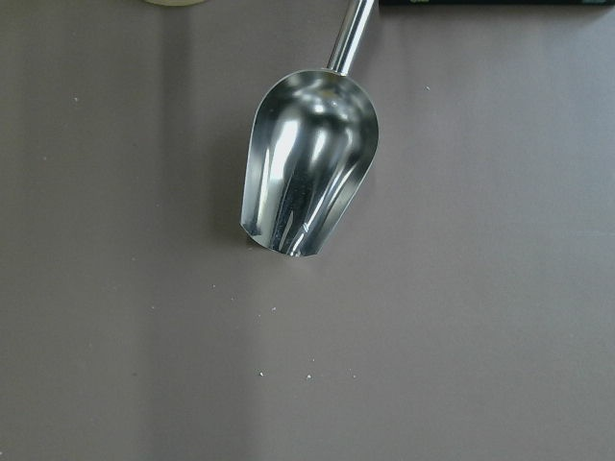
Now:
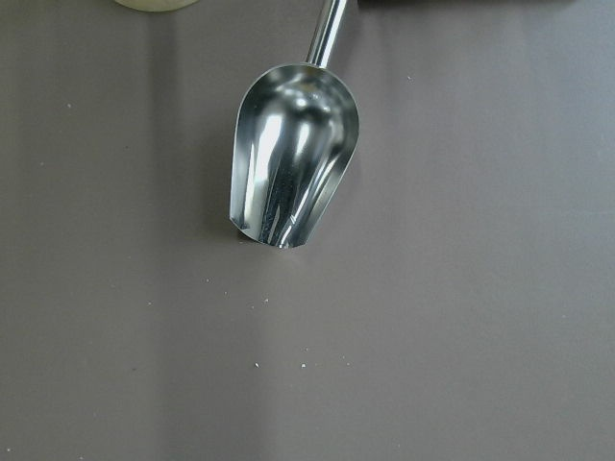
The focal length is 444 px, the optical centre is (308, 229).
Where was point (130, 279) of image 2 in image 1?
[133, 282]
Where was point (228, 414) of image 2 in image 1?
[229, 423]
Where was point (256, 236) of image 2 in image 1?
[266, 243]
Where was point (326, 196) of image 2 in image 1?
[341, 205]
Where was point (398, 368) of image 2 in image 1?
[405, 382]
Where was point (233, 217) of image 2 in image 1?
[243, 223]
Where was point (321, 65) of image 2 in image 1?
[342, 72]
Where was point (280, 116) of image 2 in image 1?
[296, 121]
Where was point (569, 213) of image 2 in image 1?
[582, 232]
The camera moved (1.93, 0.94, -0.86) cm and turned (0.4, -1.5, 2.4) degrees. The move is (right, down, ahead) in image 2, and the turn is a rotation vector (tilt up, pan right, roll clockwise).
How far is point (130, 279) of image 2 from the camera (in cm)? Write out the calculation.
Same point in image 1: (133, 282)
Lens distortion: small
With the camera's turn undone = (133, 282) rotated by (-0.4, 1.5, -2.4) degrees = (149, 292)
Parallax in x = 149 − 130 = 19 px
Pixels from centre = 149 − 308 = -159 px
Depth = (focal length × move right − pixels from centre × move ahead) ÷ parallax = (444 × 1.93 − (-159) × (-0.86)) ÷ 19 = (856.92 − 136.74) ÷ 19 = 720.18 ÷ 19 = 37.9 cm
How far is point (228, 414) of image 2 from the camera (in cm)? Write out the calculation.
Same point in image 1: (229, 423)
Lens distortion: small
With the camera's turn undone = (229, 423) rotated by (-0.4, 1.5, -2.4) degrees = (249, 429)
Parallax in x = 249 − 228 = 21 px
Pixels from centre = 249 − 308 = -59 px
Depth = (focal length × move right − pixels from centre × move ahead) ÷ parallax = (444 × 1.93 − (-59) × (-0.86)) ÷ 21 = (856.92 − 50.74) ÷ 21 = 806.18 ÷ 21 = 38.4 cm
